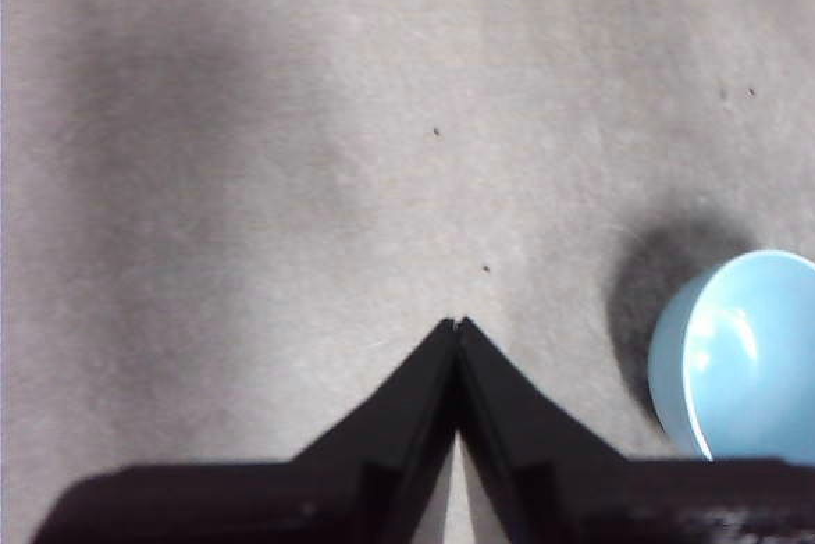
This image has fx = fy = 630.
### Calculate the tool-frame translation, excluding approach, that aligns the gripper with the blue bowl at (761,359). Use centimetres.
17.1 right, then 13.0 down

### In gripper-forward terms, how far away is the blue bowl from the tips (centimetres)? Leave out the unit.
18.9

